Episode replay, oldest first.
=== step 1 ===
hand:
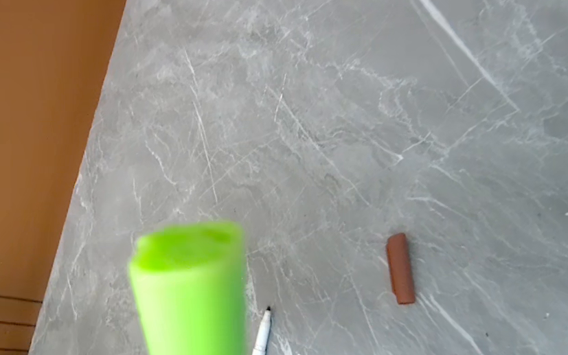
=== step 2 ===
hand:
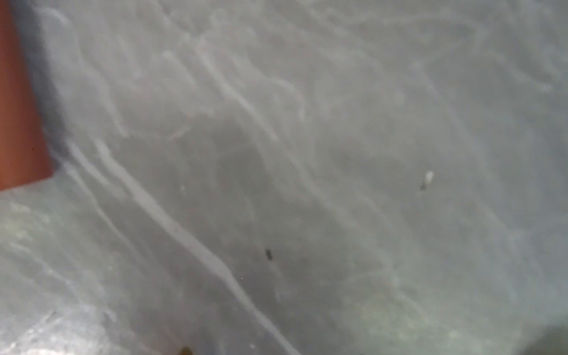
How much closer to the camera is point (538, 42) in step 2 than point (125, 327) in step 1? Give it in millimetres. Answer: 367 millimetres.
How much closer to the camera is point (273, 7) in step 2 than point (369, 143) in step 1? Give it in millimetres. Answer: 279 millimetres.
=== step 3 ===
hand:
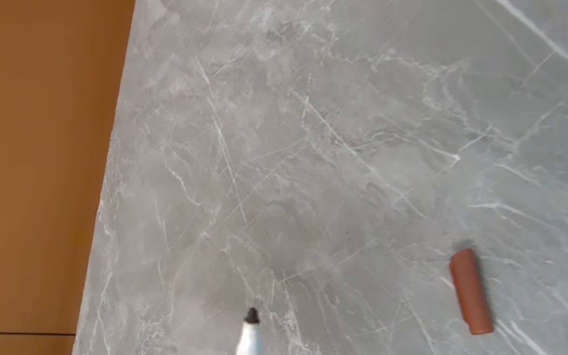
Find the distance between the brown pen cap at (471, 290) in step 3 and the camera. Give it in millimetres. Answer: 265 millimetres.
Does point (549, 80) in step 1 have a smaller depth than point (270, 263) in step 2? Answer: No.
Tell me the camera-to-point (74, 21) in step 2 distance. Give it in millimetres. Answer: 78 millimetres.
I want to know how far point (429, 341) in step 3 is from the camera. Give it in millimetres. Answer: 281 millimetres.
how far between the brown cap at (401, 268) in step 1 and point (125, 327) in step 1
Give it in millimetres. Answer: 296 millimetres.
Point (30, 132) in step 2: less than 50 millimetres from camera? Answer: No.
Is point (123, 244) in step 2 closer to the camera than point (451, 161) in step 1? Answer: Yes.
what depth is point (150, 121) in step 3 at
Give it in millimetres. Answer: 526 millimetres.
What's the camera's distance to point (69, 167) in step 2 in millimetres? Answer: 80 millimetres.
